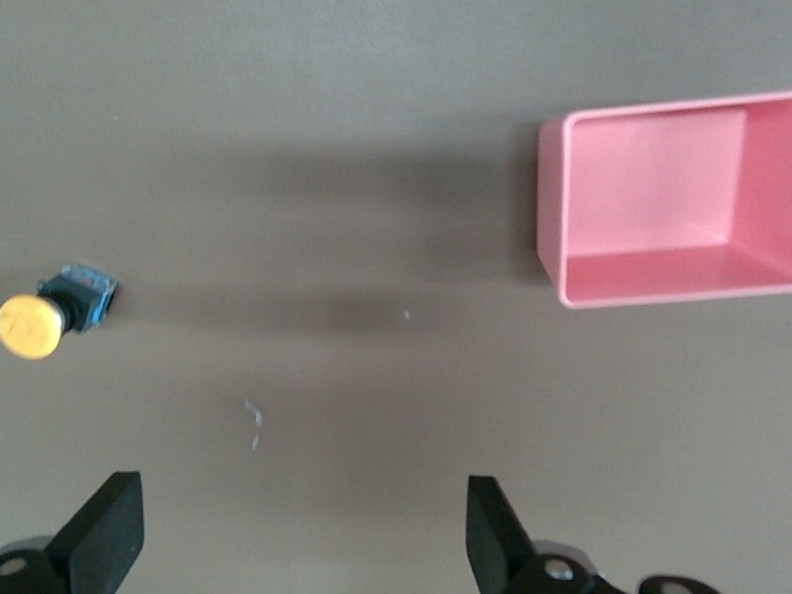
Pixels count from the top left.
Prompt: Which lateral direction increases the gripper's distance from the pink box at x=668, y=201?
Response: left

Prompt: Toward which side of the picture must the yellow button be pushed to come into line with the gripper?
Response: right

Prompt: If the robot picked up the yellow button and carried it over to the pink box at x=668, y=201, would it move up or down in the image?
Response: up

